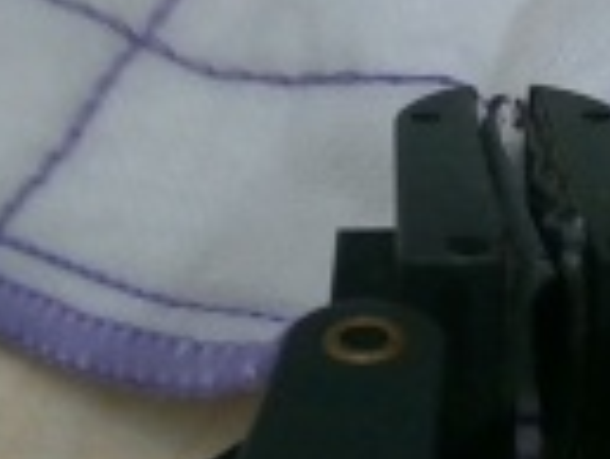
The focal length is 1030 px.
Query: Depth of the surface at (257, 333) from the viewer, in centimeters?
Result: 13.2
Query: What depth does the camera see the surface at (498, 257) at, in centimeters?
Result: 7.7
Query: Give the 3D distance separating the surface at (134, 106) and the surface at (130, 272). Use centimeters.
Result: 2.4
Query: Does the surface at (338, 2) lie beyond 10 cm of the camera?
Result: Yes.
